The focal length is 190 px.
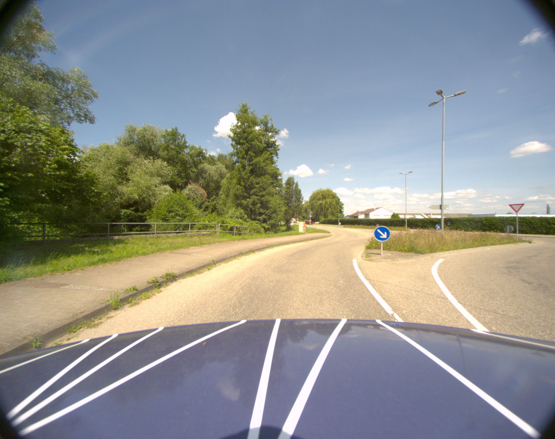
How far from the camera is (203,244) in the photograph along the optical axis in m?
11.2

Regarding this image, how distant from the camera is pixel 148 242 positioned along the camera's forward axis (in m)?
10.7

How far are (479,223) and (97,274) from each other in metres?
45.9

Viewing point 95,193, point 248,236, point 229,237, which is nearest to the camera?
point 95,193

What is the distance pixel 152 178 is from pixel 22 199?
24737 millimetres

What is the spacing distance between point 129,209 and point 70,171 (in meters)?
28.5

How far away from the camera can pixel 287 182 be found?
3539 cm

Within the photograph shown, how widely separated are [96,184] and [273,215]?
16000 mm

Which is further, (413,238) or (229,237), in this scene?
(229,237)

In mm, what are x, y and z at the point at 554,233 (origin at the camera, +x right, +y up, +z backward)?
(35827, -1591, -25314)

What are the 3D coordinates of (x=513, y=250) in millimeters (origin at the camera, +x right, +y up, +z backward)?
(13866, -1664, -11494)

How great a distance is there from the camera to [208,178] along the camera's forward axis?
3702cm

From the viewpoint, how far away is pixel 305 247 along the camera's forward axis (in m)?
12.8

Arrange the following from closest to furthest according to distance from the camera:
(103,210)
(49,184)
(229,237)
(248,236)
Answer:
(49,184)
(229,237)
(248,236)
(103,210)

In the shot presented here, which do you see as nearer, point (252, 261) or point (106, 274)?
point (106, 274)

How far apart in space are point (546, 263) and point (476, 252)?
2.46 meters

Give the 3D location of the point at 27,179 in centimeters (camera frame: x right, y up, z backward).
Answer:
(-747, 125, -579)

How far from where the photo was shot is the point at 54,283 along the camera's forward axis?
4.61 meters

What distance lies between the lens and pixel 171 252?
8633 mm

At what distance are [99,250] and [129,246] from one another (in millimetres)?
1155

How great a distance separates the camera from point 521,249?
11.7 metres

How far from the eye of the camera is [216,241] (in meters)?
13.1

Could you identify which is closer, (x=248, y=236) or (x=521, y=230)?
(x=248, y=236)
